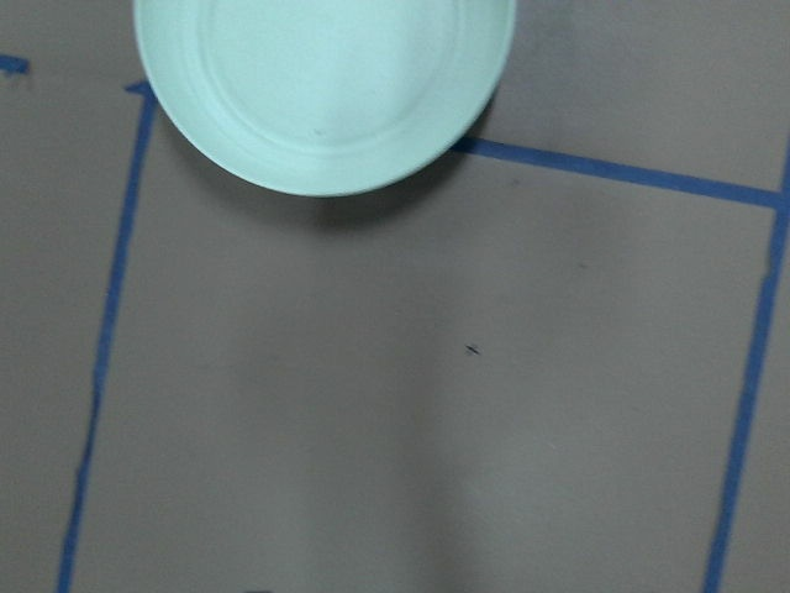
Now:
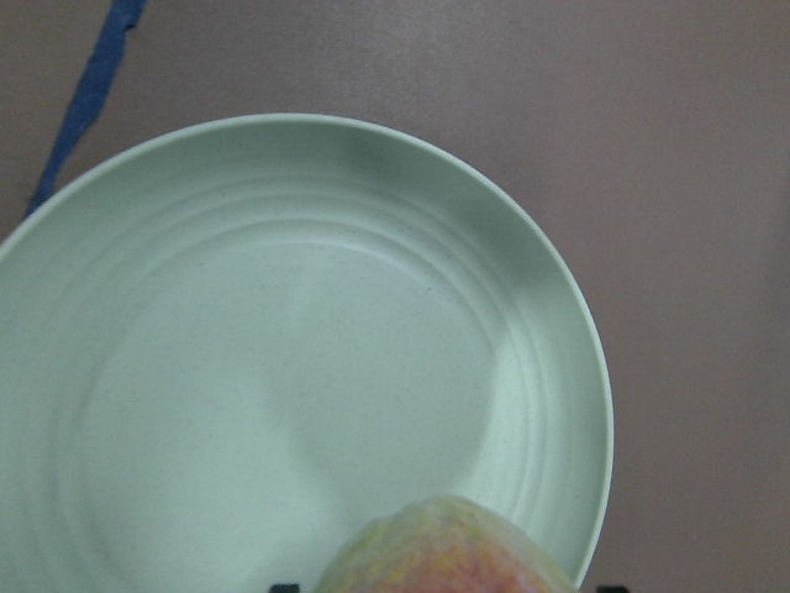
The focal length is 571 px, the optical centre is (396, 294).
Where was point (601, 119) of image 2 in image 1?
out of view
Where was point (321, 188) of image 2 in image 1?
out of view
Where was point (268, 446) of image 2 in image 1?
[301, 23]
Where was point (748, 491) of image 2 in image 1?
[667, 25]
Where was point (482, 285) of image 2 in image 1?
out of view
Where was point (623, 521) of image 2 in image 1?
[554, 55]
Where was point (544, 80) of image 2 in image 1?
out of view
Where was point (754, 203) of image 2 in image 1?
out of view
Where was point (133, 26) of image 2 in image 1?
out of view
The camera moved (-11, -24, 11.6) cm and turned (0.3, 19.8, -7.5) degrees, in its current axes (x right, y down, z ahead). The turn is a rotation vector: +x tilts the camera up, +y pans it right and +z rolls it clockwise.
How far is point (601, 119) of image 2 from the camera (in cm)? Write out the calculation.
In image 1: out of view, so can't triangulate
Depth by eye ≈ 24.8 cm
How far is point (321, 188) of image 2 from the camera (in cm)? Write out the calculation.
In image 1: out of view, so can't triangulate
Depth by eye ≈ 20.8 cm
